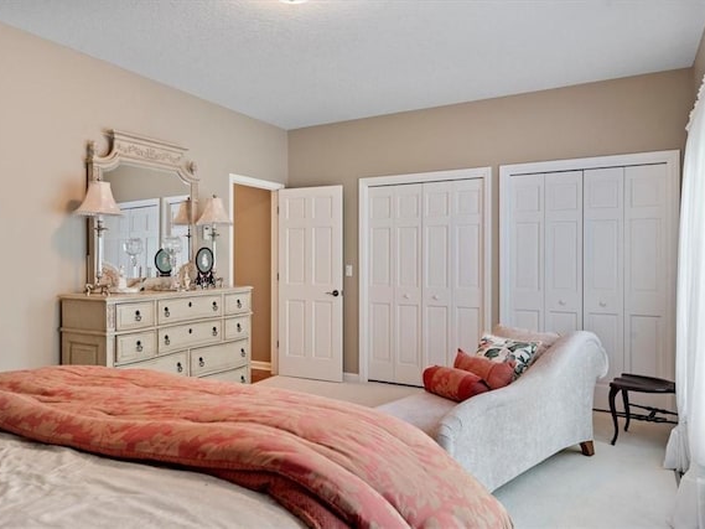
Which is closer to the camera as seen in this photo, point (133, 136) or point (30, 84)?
point (30, 84)

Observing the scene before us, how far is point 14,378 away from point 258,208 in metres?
4.43

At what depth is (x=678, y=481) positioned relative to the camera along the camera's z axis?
3.01 metres

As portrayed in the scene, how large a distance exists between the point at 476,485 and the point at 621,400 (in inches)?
139

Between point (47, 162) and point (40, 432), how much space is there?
2.64 m

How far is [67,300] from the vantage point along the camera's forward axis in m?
3.43

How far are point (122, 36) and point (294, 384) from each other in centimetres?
346

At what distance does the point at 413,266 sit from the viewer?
16.9ft

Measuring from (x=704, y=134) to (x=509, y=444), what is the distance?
193 cm

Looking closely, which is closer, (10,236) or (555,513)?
(555,513)

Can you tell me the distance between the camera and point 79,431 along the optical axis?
1266mm

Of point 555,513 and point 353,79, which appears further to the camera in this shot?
point 353,79

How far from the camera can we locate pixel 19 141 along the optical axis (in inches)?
127

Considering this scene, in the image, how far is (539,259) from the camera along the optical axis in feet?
15.1

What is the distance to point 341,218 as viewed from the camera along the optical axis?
5.38 meters

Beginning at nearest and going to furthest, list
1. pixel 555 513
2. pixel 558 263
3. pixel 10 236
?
pixel 555 513
pixel 10 236
pixel 558 263

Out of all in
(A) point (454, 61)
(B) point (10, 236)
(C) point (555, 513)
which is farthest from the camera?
(A) point (454, 61)

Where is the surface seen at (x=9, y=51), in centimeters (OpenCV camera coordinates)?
(-211, -131, 316)

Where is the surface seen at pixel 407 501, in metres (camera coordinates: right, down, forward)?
(0.11, 0.49, 1.10)

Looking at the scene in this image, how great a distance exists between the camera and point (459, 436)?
7.52 ft

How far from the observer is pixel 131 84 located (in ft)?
13.1

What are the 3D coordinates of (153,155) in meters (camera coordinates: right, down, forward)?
(-1.58, -0.86, 4.11)

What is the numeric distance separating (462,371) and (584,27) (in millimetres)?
2269
